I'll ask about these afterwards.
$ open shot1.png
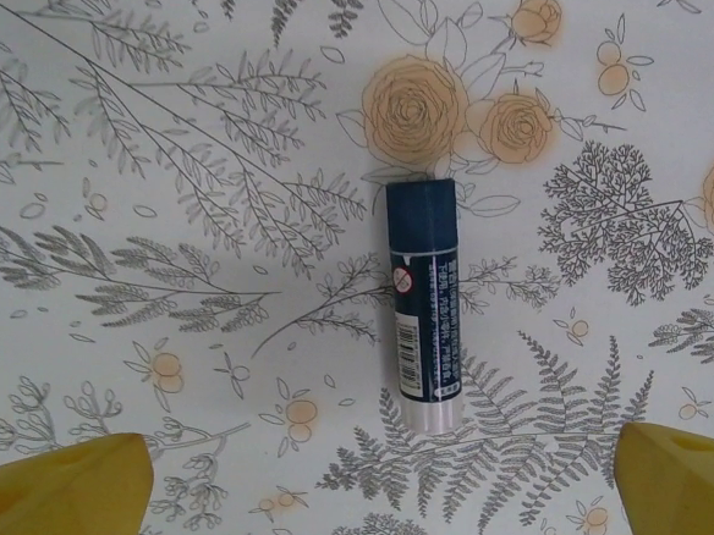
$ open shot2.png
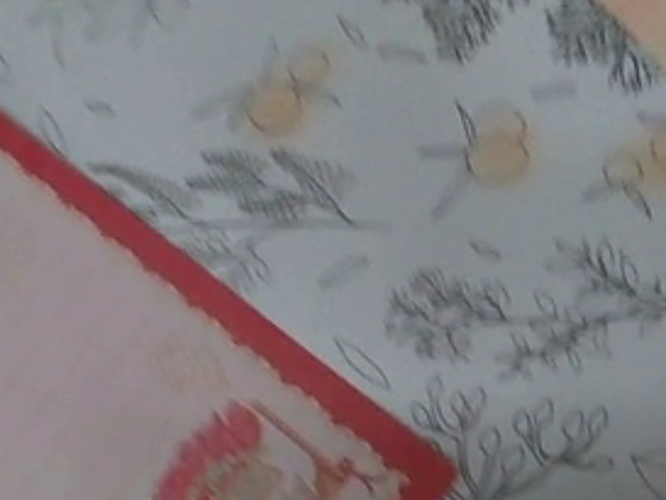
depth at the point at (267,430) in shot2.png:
196 millimeters
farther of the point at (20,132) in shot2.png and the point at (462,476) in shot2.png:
the point at (20,132) in shot2.png
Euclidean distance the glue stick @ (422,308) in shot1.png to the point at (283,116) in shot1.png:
87 millimeters
